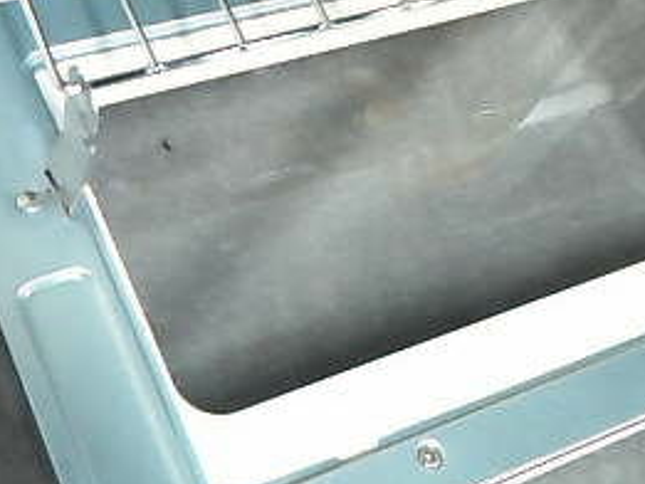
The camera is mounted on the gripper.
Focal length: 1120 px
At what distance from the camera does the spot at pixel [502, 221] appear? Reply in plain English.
Estimated at 35.7 cm.

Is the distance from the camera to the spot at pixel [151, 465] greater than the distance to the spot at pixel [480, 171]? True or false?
False

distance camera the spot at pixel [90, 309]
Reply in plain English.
Close to 25.9 cm.

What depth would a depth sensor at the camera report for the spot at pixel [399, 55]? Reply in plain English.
Roughly 37.3 cm from the viewpoint.

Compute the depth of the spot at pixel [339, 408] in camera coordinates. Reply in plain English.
Close to 26.9 cm.

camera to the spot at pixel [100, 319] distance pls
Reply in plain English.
25.9 cm or so.

